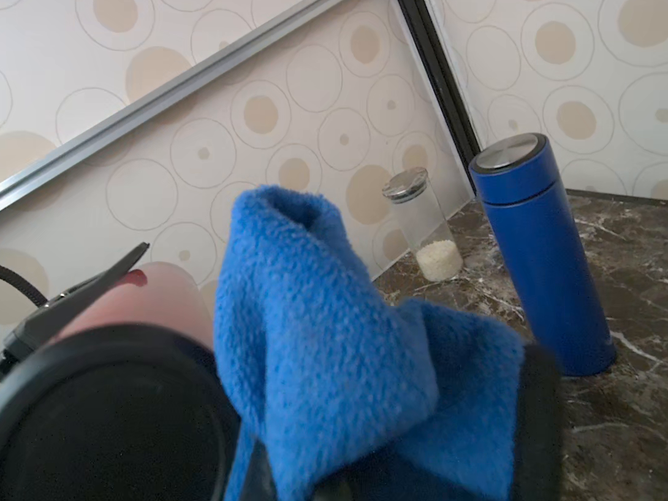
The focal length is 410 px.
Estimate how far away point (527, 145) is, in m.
0.337
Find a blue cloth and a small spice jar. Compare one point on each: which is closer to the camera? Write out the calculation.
Blue cloth: pixel (351, 377), depth ≈ 7.2 cm
Small spice jar: pixel (408, 190), depth ≈ 56.9 cm
Comparison: 7.2 < 56.9
Closer to the camera: blue cloth
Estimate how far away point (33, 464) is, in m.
0.090
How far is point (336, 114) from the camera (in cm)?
72.7
